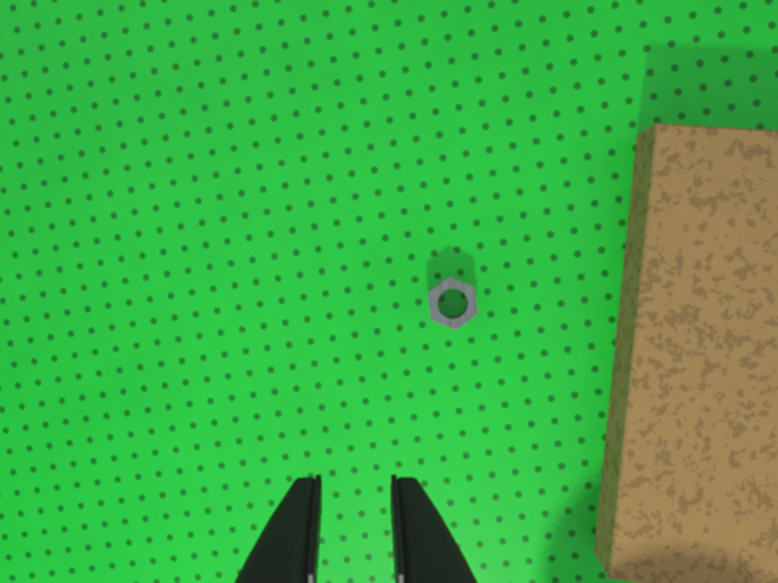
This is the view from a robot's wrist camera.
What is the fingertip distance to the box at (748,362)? 0.198 meters
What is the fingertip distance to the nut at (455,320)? 0.167 meters
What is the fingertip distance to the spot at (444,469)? 0.184 meters
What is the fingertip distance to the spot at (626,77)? 0.227 meters
